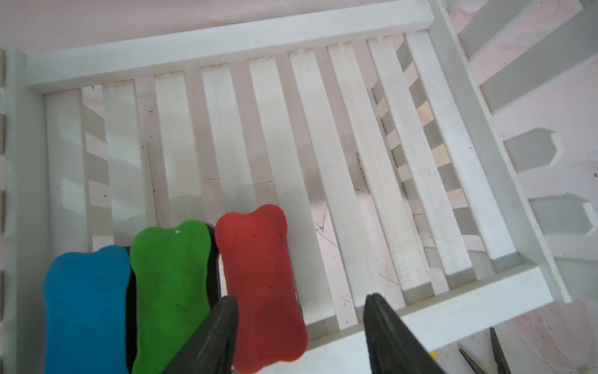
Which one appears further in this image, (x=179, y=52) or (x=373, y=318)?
(x=179, y=52)

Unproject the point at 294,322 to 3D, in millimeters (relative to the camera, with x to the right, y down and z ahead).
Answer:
(-2, 60, 117)

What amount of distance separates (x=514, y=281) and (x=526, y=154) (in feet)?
0.23

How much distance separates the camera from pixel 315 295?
138 millimetres

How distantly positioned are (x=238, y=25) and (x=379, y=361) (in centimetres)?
18.8

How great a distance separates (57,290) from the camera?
4.40 inches

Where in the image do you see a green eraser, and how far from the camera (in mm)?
(169, 297), 114 mm

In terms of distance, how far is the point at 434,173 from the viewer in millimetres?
158

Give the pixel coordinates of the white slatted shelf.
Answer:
(224, 36)

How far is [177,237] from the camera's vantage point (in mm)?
119

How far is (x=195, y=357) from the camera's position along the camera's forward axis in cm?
6.7

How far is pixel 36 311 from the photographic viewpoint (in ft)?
0.39

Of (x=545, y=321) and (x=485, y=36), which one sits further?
(x=545, y=321)

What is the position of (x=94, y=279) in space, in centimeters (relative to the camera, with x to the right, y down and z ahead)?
(-9.6, 4.0, 11.4)

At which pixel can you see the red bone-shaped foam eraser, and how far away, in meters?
(260, 286), 0.118 meters

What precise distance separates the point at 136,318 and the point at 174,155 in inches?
3.22

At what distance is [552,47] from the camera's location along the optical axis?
0.12 meters

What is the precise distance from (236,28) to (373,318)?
0.17 metres

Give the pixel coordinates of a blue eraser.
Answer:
(86, 315)

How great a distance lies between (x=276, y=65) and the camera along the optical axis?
0.533ft

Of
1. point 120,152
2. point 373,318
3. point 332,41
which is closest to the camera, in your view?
point 373,318
